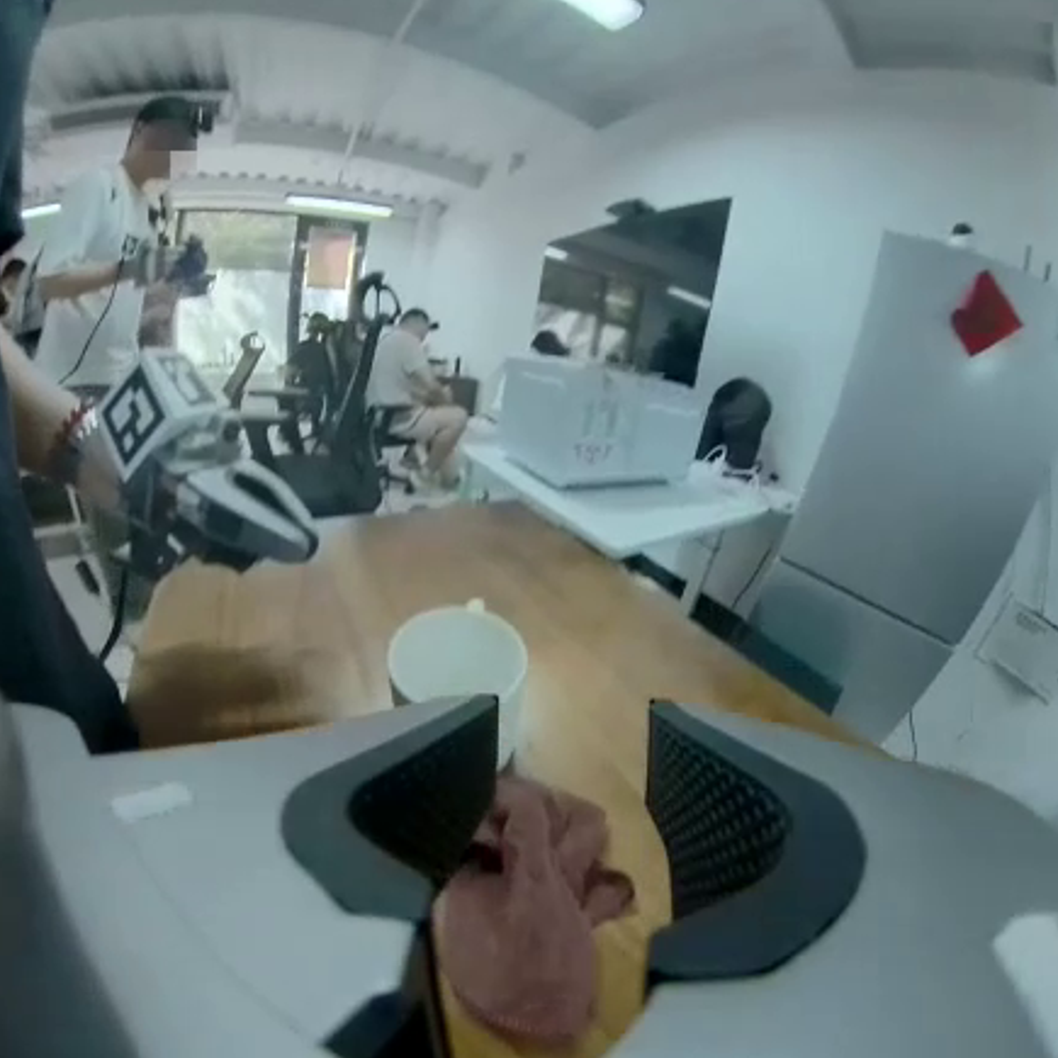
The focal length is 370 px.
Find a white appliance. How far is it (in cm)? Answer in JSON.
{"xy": [575, 421], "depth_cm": 69.8}
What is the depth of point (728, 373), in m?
1.374
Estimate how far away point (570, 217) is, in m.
2.036
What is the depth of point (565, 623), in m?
0.419
